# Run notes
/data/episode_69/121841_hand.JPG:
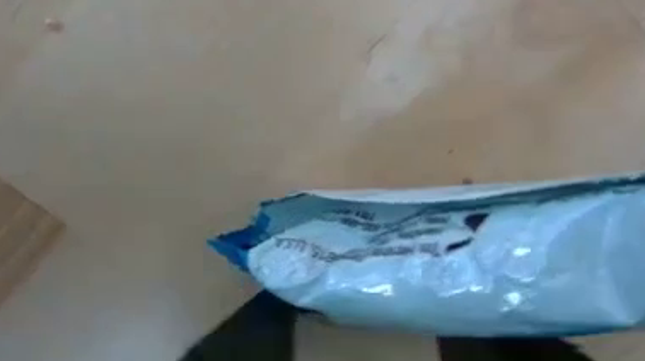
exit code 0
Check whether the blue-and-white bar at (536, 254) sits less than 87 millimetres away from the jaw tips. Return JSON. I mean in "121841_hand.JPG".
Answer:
{"value": true}
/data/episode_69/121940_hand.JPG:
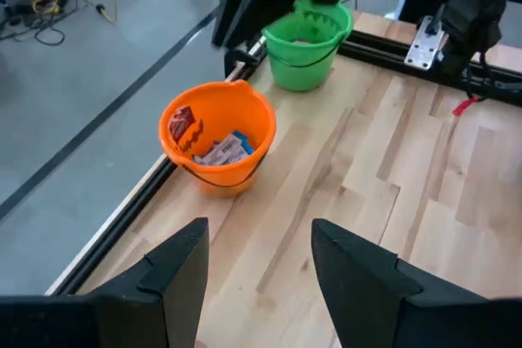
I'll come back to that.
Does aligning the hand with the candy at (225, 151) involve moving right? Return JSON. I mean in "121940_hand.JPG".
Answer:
{"value": false}
